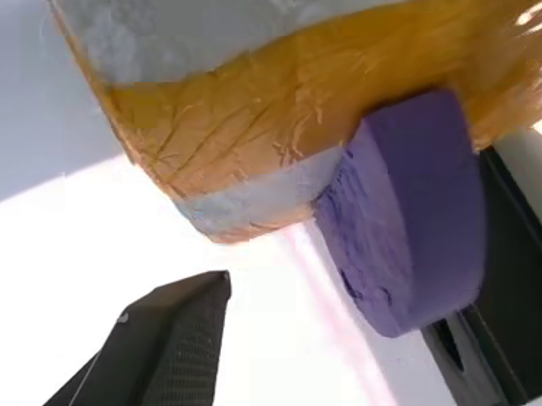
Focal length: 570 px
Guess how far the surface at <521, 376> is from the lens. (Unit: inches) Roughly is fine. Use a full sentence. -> From where the picture was taken, the surface at <521, 376> is about 14 in away.
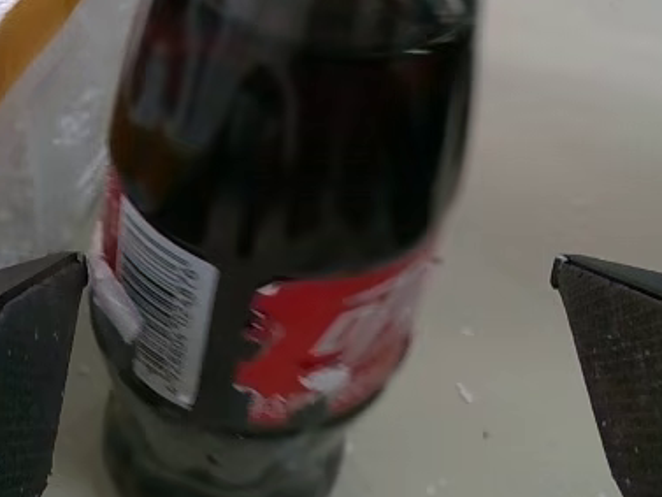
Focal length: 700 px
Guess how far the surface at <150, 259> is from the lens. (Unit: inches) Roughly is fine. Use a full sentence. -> From where the picture was taken, the surface at <150, 259> is about 4 in away.
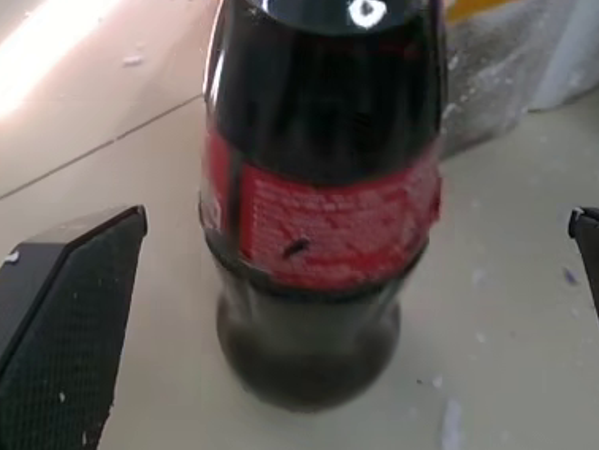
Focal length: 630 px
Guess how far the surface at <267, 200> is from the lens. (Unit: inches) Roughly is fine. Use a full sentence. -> From where the picture was taken, the surface at <267, 200> is about 5 in away.
